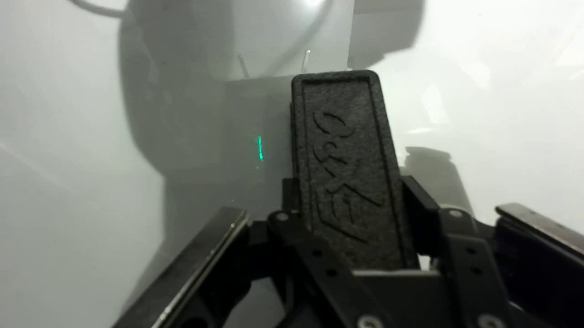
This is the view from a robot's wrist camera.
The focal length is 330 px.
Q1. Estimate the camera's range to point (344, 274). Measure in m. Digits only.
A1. 0.086

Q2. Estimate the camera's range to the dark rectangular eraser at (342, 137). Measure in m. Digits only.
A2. 0.172

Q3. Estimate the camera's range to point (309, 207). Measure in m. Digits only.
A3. 0.149

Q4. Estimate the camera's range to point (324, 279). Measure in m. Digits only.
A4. 0.084

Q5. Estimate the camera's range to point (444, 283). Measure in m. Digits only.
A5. 0.092

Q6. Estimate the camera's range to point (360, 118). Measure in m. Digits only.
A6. 0.179

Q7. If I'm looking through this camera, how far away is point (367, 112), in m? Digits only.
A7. 0.181

